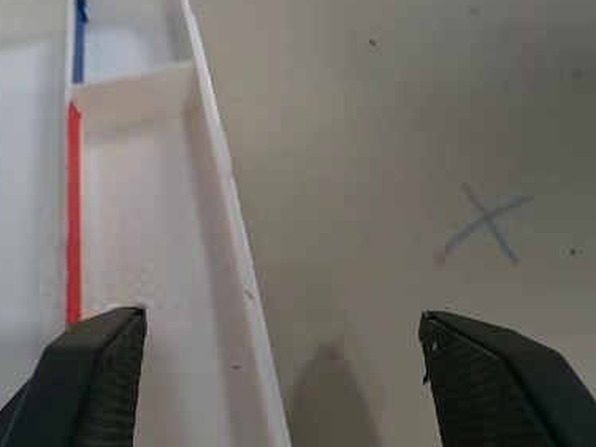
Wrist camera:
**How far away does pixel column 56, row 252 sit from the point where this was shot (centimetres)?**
Maybe 15.1 cm.

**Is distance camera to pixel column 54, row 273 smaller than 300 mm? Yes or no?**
Yes.

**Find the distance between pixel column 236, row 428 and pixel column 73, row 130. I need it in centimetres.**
About 9.6 cm.

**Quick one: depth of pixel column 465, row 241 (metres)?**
0.157 m.

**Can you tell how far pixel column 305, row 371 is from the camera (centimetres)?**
Maybe 13.1 cm.

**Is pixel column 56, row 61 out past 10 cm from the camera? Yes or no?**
Yes.

